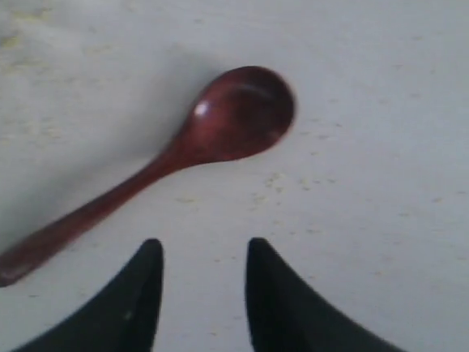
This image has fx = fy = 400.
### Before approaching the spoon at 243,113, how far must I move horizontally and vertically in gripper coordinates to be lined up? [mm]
Right 19 millimetres, up 26 millimetres.

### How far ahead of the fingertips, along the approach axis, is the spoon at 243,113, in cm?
9.1 centimetres.

